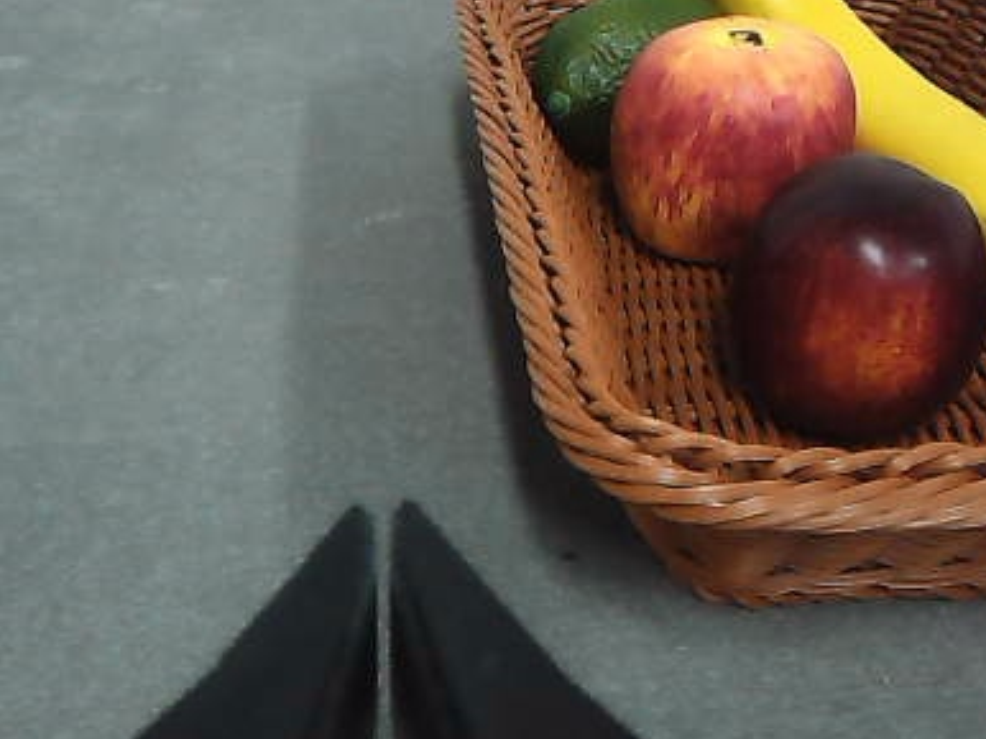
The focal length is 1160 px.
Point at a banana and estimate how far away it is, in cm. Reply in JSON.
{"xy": [877, 80], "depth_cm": 36.7}
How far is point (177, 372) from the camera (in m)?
0.338
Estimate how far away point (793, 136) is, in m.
0.322
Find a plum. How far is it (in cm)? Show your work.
Pixel: (857, 297)
Edges: (796, 429), (923, 175)
Size in pixels = √((923 − 796)² + (429 − 175)²) = 284 px
Actual size ≈ 6.8 cm
Distance from the camera = focal length × actual size ÷ size in pixels = 1160 × 6.8 ÷ 284 = 27.8 cm
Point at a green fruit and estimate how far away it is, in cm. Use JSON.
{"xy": [609, 57], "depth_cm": 38.6}
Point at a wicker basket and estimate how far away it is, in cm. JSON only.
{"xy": [570, 310], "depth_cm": 25.4}
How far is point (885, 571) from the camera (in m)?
0.251
